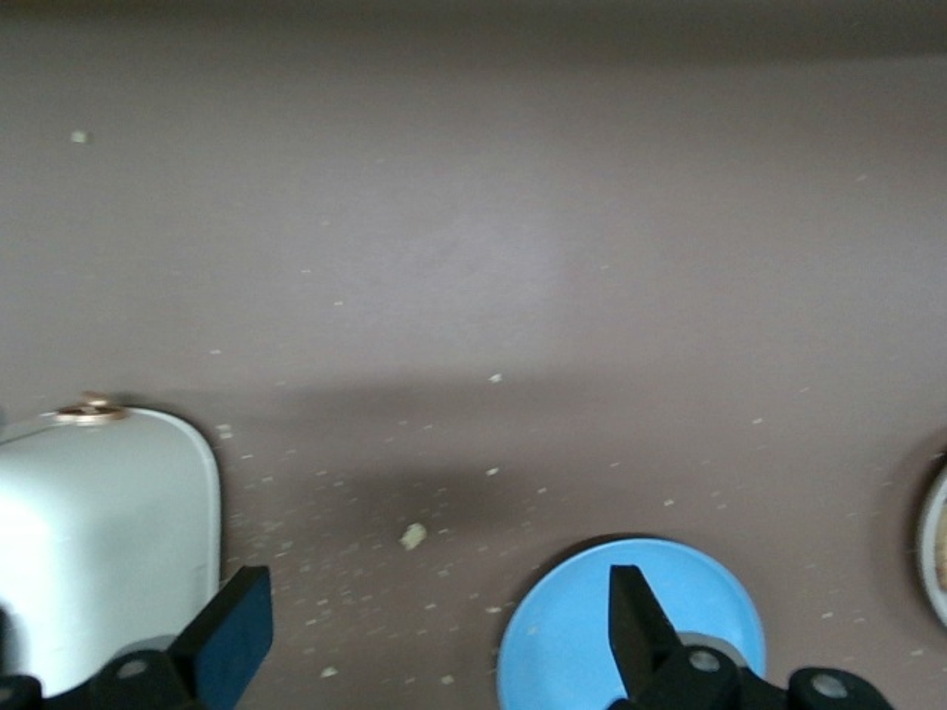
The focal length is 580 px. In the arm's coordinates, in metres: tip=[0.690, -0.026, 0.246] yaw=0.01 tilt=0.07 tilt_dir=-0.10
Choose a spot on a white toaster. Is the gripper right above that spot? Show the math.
White toaster: at (110, 488)
Spot straight below the gripper: (441, 413)
Offset right in the image: about -0.169 m
Offset up in the image: about -0.011 m
Image right, in the arm's axes = (cos(yaw), sin(yaw)) = (cos(0.01), sin(0.01)) = (1.000, 0.010)
Image up, in the arm's axes = (-sin(yaw), cos(yaw)) = (-0.010, 1.000)
Move = offset right * image right + offset up * image up = -0.169 * (1.000, 0.010) + (-0.011) * (-0.010, 1.000) = (-0.169, -0.013) m
Target = tip + move = (0.690, -0.026) + (-0.169, -0.013) = (0.521, -0.039) m
Length of the move = sqrt((-0.169)^2 + (-0.013)^2) = 0.169 m
Lined up (within 0.02 m)? 0.169 >= 0.02, so no
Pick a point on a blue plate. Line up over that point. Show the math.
Blue plate: at (557, 664)
Spot straight below the gripper: (441, 413)
Offset right in the image: about 0.082 m
Offset up in the image: about -0.194 m
Image right, in the arm's axes = (cos(yaw), sin(yaw)) = (cos(0.01), sin(0.01)) = (1.000, 0.010)
Image up, in the arm's axes = (-sin(yaw), cos(yaw)) = (-0.010, 1.000)
Move = offset right * image right + offset up * image up = 0.082 * (1.000, 0.010) + (-0.194) * (-0.010, 1.000) = (0.084, -0.193) m
Target = tip + move = (0.690, -0.026) + (0.084, -0.193) = (0.774, -0.219) m
Length of the move = sqrt(0.084^2 + (-0.193)^2) = 0.210 m
Already lined up (within 0.02 m)? 0.210 >= 0.02, so no
